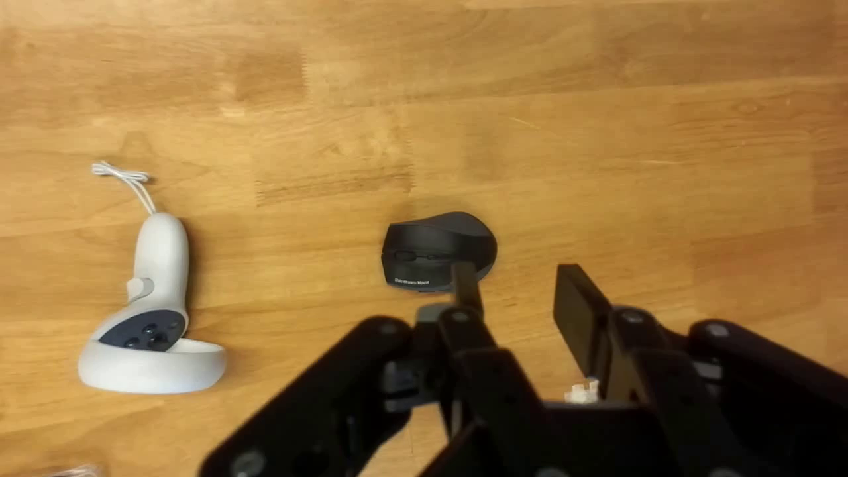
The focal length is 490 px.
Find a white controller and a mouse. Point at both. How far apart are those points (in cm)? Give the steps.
White controller: pixel (163, 292), depth: about 36.8 cm
Mouse: pixel (434, 248), depth: about 40.3 cm
Offset in the image plane: about 20.9 cm
Depth offset = 40.3 - 36.8 = 3.5 cm
Straight-line distance = sqrt(offset in the image plane^2 + depth offset^2) = sqrt(20.9^2 + 3.5^2) = 21.2 cm
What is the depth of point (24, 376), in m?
0.386
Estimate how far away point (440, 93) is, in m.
0.427
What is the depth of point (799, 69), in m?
0.493
